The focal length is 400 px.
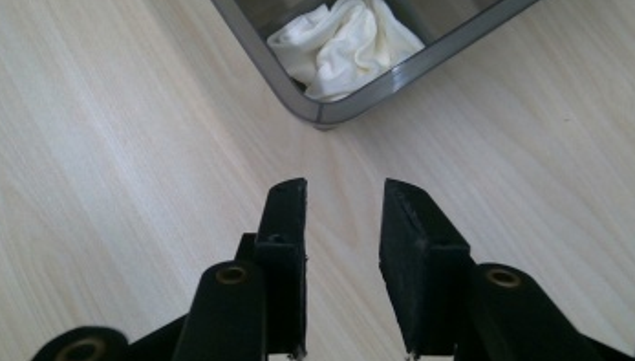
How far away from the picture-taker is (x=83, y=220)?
0.241 m

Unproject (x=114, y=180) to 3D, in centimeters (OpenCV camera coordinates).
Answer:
(-12.7, 0.0, 24.3)

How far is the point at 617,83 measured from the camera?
9.81 inches

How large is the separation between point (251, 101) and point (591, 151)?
21.1 centimetres

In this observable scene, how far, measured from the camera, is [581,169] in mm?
246

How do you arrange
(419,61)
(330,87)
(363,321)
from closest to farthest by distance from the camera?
(419,61) < (330,87) < (363,321)

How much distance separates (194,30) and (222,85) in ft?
0.132

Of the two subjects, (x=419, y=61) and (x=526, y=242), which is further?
(x=526, y=242)

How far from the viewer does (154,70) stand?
9.77 inches

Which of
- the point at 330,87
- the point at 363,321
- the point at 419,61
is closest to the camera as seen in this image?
the point at 419,61

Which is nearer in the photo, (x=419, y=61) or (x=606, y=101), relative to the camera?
(x=419, y=61)

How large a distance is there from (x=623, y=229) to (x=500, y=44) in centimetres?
13.4

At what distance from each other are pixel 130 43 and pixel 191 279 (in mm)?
154

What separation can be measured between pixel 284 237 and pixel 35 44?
0.267 m

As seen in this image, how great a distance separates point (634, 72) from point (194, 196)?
28.1 centimetres

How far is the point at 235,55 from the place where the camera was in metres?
0.249

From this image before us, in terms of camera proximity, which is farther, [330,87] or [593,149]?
[593,149]

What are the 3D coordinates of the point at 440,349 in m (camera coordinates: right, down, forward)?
(0.023, 0.032, 0.077)

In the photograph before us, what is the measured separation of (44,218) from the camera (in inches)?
9.49

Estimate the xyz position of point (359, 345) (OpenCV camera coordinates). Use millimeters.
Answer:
(25, 99, 238)

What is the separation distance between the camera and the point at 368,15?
22.1cm

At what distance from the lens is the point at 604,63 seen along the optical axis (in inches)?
9.85

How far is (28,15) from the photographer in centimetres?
25.1
